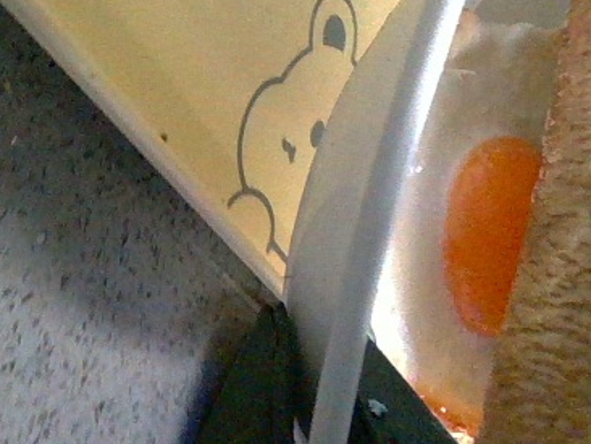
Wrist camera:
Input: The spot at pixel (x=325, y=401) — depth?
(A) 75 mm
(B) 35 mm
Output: A
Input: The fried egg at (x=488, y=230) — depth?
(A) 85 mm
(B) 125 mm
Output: B
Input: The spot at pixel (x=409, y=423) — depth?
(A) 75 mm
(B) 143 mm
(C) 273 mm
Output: A
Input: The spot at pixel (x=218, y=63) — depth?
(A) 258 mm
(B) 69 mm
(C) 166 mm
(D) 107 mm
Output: C
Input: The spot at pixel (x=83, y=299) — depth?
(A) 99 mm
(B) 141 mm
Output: B
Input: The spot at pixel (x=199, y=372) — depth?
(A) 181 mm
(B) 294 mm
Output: A
